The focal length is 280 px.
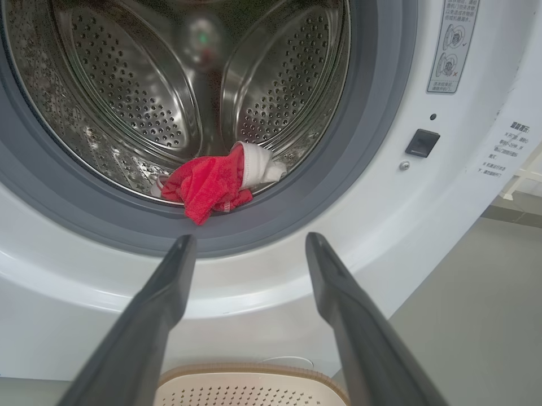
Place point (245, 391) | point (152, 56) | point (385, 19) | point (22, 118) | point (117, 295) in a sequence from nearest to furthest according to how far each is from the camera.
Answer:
1. point (385, 19)
2. point (22, 118)
3. point (117, 295)
4. point (245, 391)
5. point (152, 56)

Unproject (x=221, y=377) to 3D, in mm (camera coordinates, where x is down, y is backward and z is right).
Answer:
(239, -357, -66)

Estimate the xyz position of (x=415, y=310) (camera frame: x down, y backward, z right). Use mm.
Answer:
(295, -752, 392)

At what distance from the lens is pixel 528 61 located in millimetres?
194

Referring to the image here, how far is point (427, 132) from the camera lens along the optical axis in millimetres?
234

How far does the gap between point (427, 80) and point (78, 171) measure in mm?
324

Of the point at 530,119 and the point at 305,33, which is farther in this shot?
the point at 305,33

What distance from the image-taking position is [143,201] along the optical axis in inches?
12.08

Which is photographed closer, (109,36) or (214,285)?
(214,285)

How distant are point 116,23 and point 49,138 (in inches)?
12.23

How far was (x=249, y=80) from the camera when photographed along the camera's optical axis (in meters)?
0.52

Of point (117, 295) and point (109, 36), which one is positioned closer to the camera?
point (117, 295)

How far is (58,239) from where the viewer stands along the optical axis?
0.24 meters

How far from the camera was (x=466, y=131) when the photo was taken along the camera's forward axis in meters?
0.23

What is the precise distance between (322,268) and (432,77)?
19.6cm

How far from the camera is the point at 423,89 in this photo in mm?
215

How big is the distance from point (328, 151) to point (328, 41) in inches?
13.82

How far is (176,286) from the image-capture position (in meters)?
0.08

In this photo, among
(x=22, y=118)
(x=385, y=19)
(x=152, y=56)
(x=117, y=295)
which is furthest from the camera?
(x=152, y=56)

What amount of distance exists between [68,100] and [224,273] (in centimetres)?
42.3

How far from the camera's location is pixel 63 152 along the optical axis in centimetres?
26.8

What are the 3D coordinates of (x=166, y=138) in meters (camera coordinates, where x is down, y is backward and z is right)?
(-0.134, -0.569, -0.216)

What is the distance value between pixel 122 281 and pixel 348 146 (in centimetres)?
26.5
